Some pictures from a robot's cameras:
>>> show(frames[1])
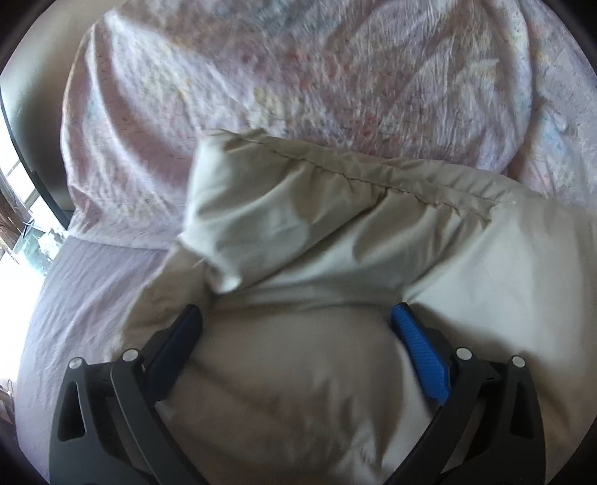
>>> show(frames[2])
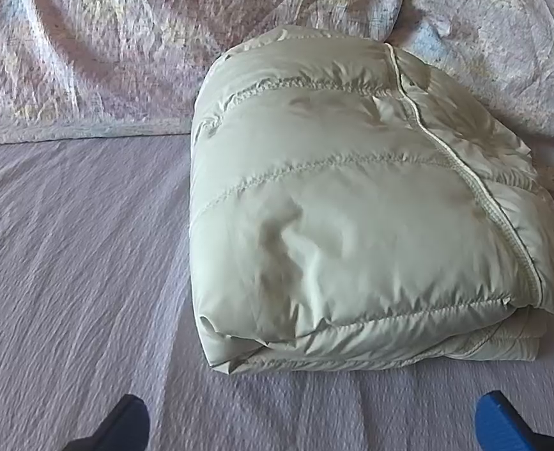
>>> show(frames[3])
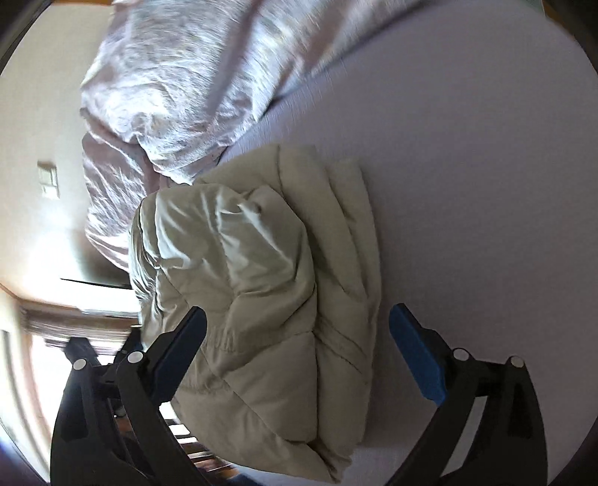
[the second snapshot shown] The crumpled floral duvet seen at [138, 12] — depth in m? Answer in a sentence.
The crumpled floral duvet seen at [138, 12] sits 0.340 m from the camera.
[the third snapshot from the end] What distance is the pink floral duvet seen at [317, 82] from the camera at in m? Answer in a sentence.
The pink floral duvet seen at [317, 82] lies at roughly 0.109 m from the camera.
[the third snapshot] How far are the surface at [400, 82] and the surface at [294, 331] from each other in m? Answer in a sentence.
The segment joining the surface at [400, 82] and the surface at [294, 331] has a length of 0.209 m.
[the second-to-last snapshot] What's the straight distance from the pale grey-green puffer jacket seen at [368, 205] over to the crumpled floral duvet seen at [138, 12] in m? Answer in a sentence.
The straight-line distance between the pale grey-green puffer jacket seen at [368, 205] and the crumpled floral duvet seen at [138, 12] is 0.304 m.
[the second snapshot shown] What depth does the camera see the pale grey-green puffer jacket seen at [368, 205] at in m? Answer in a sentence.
The distance from the camera to the pale grey-green puffer jacket seen at [368, 205] is 0.234 m.
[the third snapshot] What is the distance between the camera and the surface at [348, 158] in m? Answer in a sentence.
In camera coordinates, the surface at [348, 158] has a depth of 0.178 m.
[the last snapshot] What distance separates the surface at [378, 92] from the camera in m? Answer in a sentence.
Measured from the camera, the surface at [378, 92] is 0.160 m away.
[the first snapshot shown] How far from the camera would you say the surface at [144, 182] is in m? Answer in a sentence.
The surface at [144, 182] lies at roughly 0.172 m from the camera.
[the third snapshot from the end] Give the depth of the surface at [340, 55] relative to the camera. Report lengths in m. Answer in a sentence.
The surface at [340, 55] has a depth from the camera of 0.102 m.
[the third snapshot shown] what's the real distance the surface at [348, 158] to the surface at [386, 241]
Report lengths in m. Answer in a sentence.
The surface at [348, 158] and the surface at [386, 241] sit about 0.081 m from each other.
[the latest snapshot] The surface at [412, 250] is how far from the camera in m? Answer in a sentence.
As far as I can tell, the surface at [412, 250] is 0.127 m from the camera.
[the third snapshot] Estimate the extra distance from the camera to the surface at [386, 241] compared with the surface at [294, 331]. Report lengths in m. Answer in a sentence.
The camera's distance to the surface at [386, 241] is greater than its distance to the surface at [294, 331] by 0.021 m.
